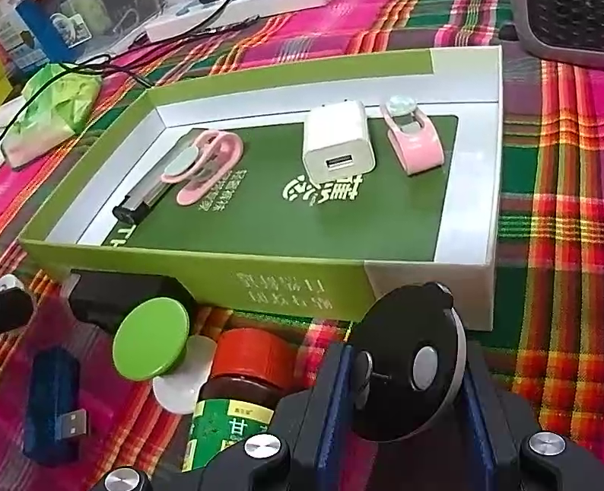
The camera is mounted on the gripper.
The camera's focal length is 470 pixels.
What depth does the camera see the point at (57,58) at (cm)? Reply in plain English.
That's 65.9 centimetres.
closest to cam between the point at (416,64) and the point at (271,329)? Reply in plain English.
The closer one is the point at (271,329).
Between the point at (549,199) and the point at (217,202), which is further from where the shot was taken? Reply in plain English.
Looks like the point at (217,202).
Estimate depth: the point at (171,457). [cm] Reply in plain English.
I'd say 15.5 centimetres.
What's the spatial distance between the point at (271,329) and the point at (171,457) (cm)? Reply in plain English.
6.3 centimetres or so.
